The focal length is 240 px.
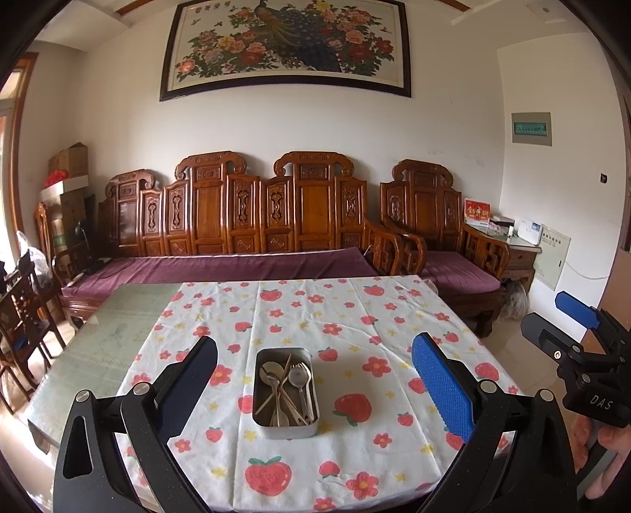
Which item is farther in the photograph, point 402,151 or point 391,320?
point 402,151

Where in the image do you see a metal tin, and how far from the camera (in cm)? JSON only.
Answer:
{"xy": [286, 389], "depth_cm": 48.5}

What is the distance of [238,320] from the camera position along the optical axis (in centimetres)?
70.9

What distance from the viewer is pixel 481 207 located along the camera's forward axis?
1.601 metres

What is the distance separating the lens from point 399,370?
1.756ft

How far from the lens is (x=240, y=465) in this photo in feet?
1.011

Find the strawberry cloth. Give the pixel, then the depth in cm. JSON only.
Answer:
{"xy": [375, 316], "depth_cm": 75.1}

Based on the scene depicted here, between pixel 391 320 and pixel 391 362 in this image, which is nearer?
pixel 391 362

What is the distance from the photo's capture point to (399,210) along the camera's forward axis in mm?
1592

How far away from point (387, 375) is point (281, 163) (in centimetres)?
137.0

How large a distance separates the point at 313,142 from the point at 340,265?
32.92 inches

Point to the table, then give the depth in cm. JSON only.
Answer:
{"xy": [130, 320], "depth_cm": 65.3}

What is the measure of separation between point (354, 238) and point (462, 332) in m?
1.051

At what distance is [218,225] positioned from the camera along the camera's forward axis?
1494 millimetres

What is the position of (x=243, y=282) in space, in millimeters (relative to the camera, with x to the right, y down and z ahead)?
(-283, 56, 931)

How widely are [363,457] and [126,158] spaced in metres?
2.171

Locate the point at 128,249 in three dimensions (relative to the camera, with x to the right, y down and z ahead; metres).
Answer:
(-1.409, -0.146, 1.434)

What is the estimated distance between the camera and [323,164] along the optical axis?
4.842ft

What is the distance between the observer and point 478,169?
1587 millimetres
